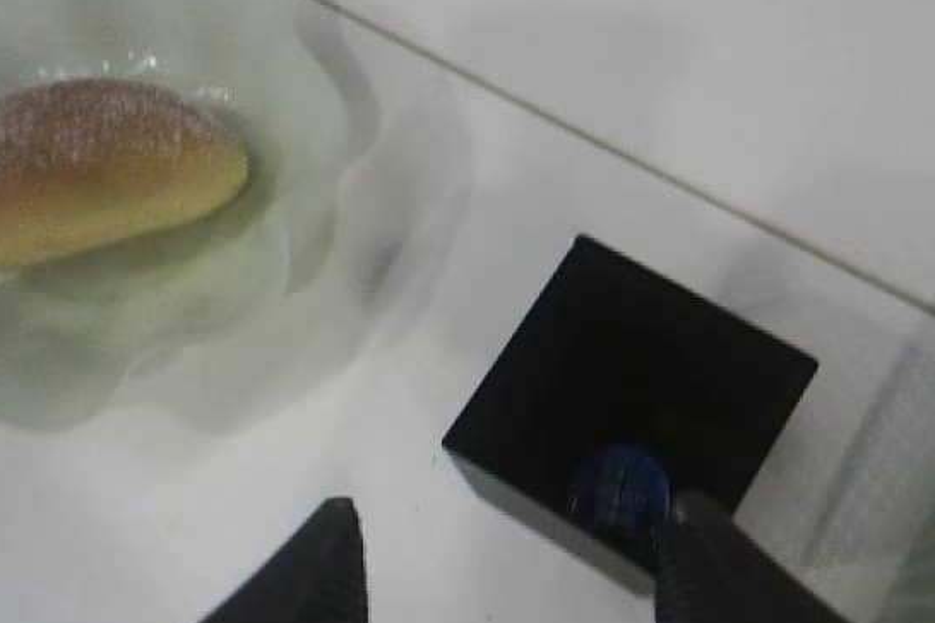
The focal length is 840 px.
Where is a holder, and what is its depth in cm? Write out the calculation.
Location: (632, 394)
Edge pixels: (509, 341), (747, 490)
Size in pixels = √((747 - 509)² + (490 - 341)²) = 281 px
Real size ≈ 7.1 cm
Distance = focal length × real size / size in pixels = 840 × 7.1 / 281 = 21.2 cm
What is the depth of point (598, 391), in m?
0.219
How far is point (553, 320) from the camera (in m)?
0.224
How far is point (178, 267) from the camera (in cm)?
34.3
